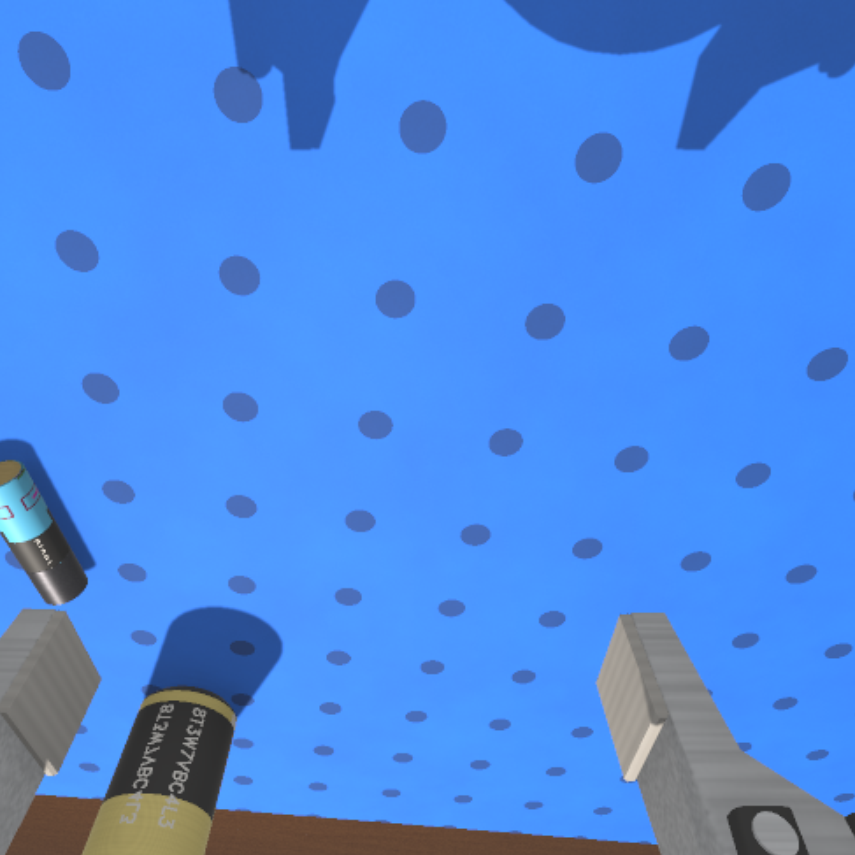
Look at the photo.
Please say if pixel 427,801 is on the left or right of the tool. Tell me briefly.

Right, I think.

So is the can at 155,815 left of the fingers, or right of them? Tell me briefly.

Left for the can at 155,815.

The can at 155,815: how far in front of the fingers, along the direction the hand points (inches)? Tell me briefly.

2.0 in along the approach axis.

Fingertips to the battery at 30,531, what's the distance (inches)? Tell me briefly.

7.1 in from the fingertips.

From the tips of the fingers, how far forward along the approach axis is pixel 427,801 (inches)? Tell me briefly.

Still 4.5 in.

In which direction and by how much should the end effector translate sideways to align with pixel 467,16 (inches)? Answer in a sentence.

My estimate is 1.0 in to the right.

